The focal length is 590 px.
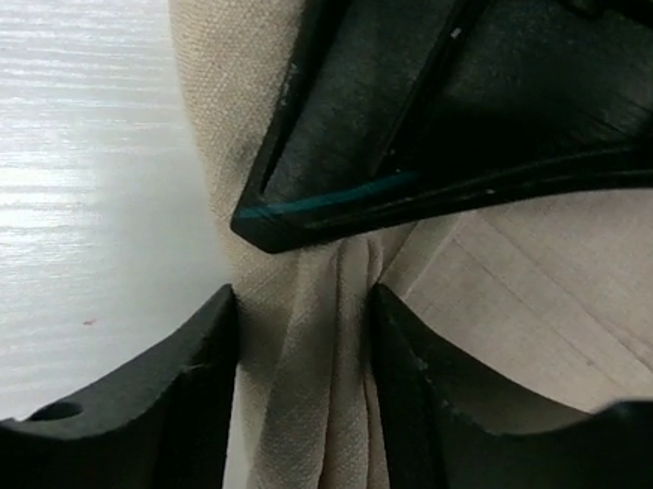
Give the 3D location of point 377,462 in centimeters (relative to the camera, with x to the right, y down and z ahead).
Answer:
(1.4, 6.0, 16.3)

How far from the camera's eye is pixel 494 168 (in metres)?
0.103

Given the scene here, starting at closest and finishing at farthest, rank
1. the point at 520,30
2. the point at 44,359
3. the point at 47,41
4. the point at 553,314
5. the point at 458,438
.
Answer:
the point at 458,438 < the point at 520,30 < the point at 47,41 < the point at 44,359 < the point at 553,314

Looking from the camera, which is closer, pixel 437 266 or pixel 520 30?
pixel 520 30

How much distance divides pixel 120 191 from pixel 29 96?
28mm

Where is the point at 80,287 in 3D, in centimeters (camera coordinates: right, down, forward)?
(-6.0, 1.0, 14.1)

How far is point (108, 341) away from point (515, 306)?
0.109m

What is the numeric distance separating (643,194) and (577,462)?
14.4 centimetres

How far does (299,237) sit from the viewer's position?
4.87 inches

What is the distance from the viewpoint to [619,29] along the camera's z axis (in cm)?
8.6

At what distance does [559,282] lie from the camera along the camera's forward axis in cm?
16.5

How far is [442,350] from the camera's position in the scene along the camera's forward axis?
0.345ft

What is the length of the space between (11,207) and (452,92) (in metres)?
0.101

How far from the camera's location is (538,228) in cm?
15.9

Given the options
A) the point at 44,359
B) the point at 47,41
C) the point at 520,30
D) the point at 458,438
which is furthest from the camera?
the point at 44,359

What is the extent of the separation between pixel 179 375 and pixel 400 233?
0.074 metres

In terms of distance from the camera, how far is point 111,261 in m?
0.141

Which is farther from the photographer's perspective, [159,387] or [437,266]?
[437,266]

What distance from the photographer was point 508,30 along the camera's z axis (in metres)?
0.091

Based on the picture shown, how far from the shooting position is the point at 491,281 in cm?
16.0

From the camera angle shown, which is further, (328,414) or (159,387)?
(328,414)

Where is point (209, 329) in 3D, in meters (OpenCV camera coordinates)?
(-0.023, 0.017, 0.117)
